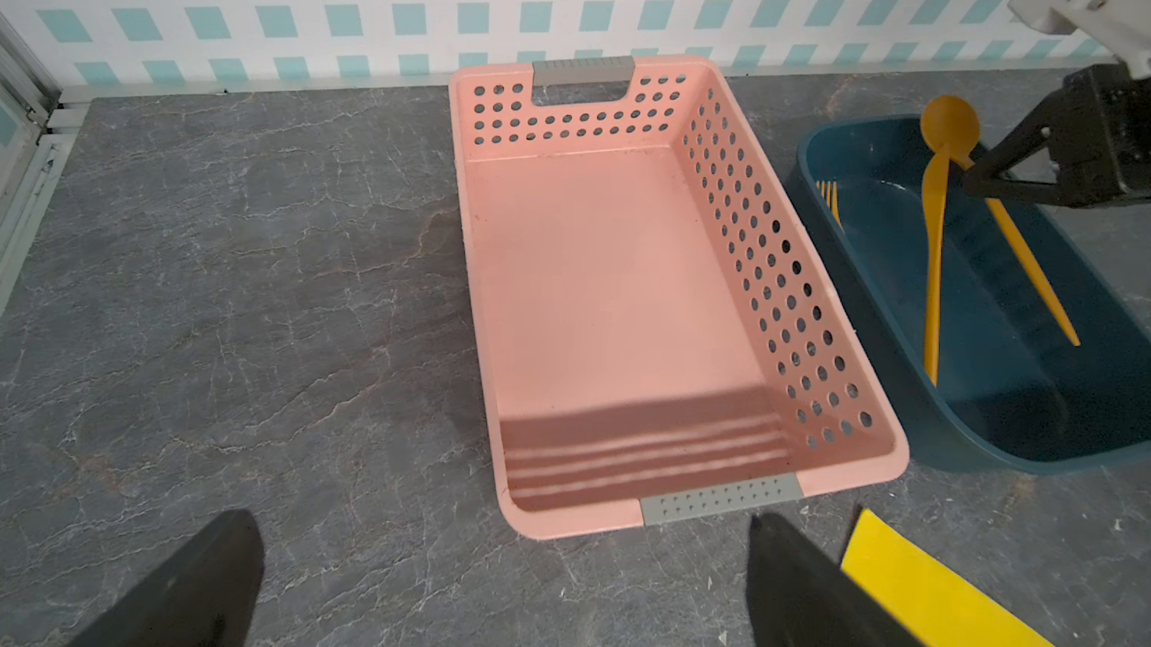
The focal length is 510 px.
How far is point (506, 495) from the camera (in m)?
0.235
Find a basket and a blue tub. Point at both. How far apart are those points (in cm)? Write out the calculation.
Basket: at (684, 393), depth ≈ 34.7 cm
Blue tub: at (1039, 406), depth ≈ 35.4 cm
Offset in the image plane ≈ 25.0 cm
Depth offset = 35.4 - 34.7 = 0.7 cm
Total distance = √(offset in the image plane² + depth offset²) = √(25.0² + 0.7²) = 25.0 cm
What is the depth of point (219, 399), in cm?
33.3
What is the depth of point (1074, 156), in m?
0.275
